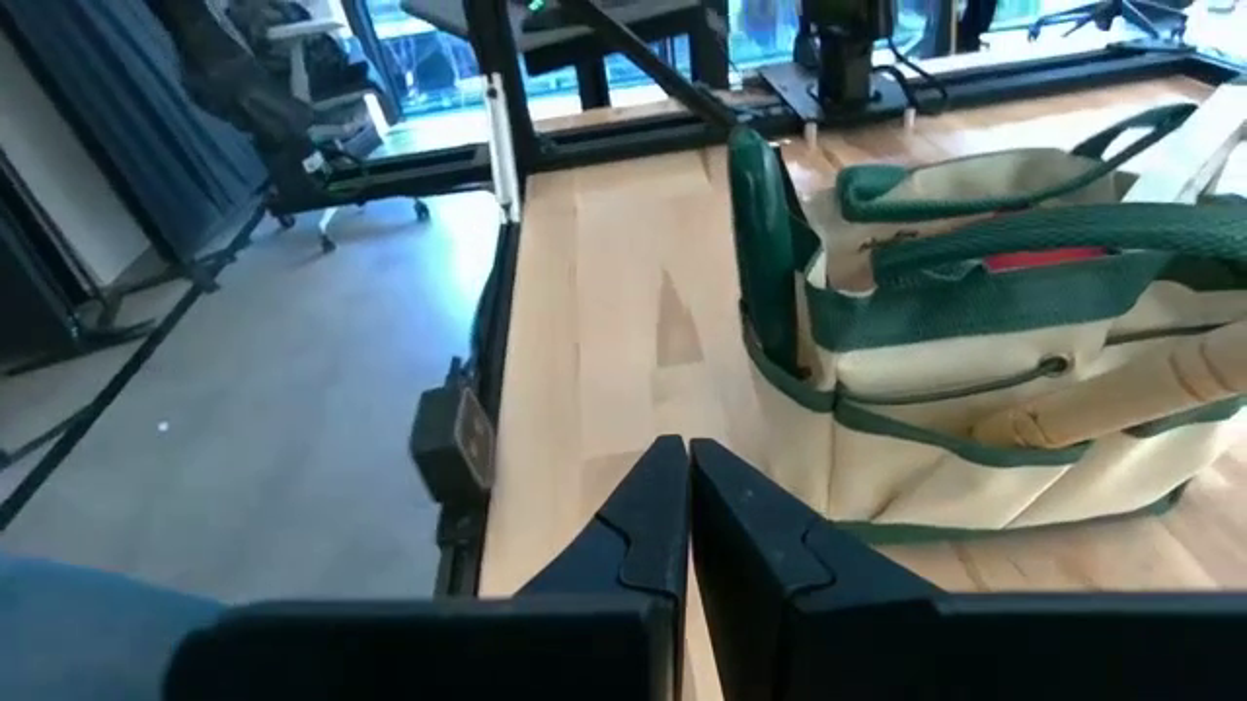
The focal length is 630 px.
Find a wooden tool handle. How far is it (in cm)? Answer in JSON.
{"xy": [1193, 376], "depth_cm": 16.0}
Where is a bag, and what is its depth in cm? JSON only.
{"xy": [994, 283], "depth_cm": 20.0}
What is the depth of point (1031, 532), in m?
0.290
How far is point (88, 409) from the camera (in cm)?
203.2
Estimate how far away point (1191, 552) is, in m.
0.275
